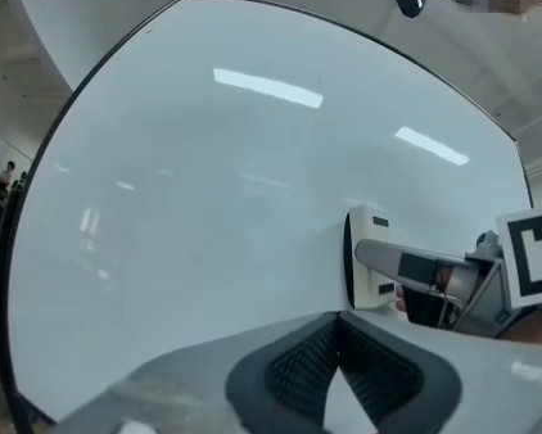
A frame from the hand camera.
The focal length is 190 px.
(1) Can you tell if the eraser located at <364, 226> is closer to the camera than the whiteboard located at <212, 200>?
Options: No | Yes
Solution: Yes
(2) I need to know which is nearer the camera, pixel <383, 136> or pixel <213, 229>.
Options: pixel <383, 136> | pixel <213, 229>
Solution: pixel <213, 229>
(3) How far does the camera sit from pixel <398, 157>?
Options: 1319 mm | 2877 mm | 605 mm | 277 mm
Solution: 277 mm
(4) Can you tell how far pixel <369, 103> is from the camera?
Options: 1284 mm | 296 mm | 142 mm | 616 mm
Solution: 296 mm
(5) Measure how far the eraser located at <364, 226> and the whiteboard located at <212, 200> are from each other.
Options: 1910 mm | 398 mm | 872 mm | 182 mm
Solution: 182 mm
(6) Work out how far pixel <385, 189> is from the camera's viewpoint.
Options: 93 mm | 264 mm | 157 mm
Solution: 264 mm
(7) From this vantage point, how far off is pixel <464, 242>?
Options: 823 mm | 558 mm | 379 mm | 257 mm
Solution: 257 mm
